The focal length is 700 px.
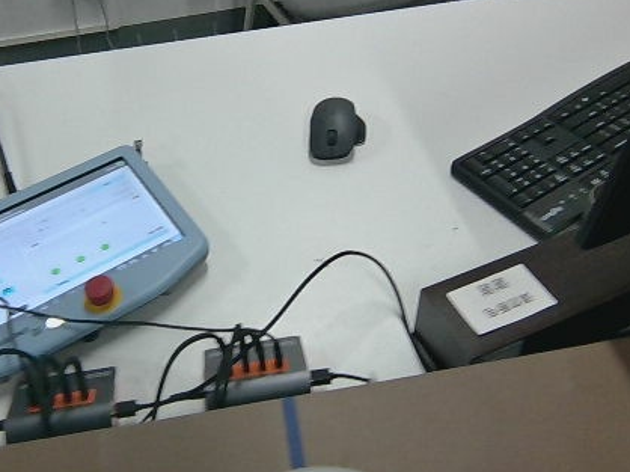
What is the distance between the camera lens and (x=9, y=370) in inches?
24.70

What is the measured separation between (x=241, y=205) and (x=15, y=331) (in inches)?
11.20

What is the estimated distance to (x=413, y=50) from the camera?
3.348ft

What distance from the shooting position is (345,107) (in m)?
0.88

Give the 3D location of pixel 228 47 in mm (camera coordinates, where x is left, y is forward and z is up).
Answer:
(131, 1038, 286)

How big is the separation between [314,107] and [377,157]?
0.11m

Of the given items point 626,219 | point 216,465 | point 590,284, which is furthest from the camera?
point 590,284

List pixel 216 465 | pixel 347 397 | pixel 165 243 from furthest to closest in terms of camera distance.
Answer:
1. pixel 165 243
2. pixel 347 397
3. pixel 216 465

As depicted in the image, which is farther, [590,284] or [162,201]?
[162,201]

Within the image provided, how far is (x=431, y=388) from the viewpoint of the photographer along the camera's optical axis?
53.2 centimetres

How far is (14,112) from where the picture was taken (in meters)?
0.94

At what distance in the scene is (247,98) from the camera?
949 mm

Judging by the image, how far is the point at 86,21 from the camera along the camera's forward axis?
2267mm

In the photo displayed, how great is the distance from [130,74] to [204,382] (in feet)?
1.80

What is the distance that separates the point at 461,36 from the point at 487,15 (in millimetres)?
73

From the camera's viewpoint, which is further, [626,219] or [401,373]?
[401,373]

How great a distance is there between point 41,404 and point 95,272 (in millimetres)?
177

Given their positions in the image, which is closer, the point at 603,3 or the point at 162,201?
the point at 162,201

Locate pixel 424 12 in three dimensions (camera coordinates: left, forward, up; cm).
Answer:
(-17.1, 109.1, 35.0)

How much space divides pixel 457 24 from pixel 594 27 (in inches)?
7.71

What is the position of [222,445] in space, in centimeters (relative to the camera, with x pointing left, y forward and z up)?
(6.6, 50.1, -14.9)

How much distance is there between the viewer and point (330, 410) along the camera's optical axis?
51.9 centimetres

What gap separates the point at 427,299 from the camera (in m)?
0.63
